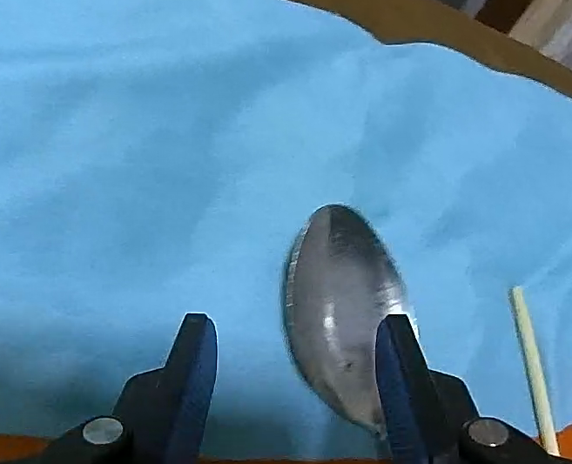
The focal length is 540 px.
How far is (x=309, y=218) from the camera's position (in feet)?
0.49

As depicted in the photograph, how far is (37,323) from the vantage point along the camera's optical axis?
106 millimetres

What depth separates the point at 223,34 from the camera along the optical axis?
0.16m

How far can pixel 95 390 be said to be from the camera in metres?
0.11

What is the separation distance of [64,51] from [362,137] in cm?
9.5

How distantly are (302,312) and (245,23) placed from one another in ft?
0.31

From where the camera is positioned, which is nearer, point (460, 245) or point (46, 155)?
point (46, 155)

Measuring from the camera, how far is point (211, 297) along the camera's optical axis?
5.07 inches

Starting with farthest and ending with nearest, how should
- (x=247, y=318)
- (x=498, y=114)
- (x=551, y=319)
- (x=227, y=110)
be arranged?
(x=498, y=114), (x=551, y=319), (x=227, y=110), (x=247, y=318)

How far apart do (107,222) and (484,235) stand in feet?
0.39

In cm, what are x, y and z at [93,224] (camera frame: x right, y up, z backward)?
(-4.5, 0.1, -12.1)

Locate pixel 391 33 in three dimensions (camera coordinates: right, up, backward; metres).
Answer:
(0.042, 0.079, -0.200)

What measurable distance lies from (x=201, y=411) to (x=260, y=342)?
0.106 ft

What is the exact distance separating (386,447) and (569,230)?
4.72 inches

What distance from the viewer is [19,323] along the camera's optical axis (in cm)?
10.4

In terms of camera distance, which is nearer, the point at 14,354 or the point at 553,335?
the point at 14,354

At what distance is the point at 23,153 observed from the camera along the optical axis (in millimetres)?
117

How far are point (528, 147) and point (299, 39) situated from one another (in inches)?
3.97

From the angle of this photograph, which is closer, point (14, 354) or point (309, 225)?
point (14, 354)

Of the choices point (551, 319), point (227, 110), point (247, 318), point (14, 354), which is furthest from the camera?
point (551, 319)

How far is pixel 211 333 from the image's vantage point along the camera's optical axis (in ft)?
0.37

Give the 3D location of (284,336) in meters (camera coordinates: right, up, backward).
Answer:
(0.000, -0.026, -0.132)

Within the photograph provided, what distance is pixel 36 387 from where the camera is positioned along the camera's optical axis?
0.10m
